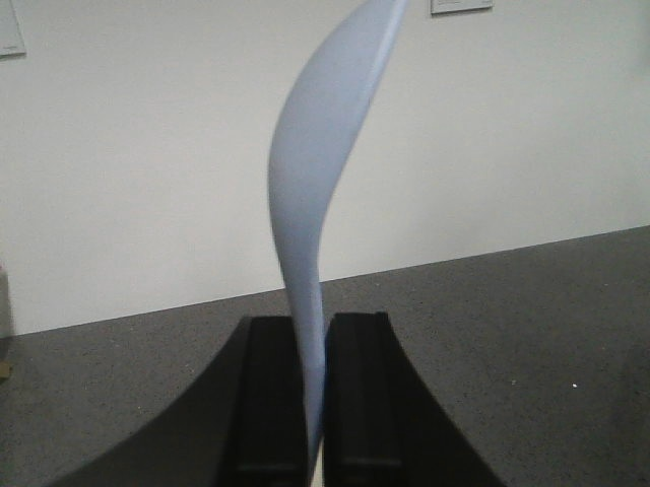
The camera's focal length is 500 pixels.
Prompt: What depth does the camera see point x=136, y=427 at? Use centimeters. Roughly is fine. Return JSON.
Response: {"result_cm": 51}

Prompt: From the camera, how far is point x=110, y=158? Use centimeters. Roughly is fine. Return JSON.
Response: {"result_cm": 63}

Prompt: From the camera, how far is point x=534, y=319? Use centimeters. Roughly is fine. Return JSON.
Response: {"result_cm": 63}

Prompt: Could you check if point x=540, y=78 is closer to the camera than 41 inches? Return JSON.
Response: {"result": true}

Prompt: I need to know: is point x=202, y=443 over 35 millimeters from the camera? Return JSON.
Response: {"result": true}

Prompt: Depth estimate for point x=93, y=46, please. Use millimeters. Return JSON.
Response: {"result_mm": 587}

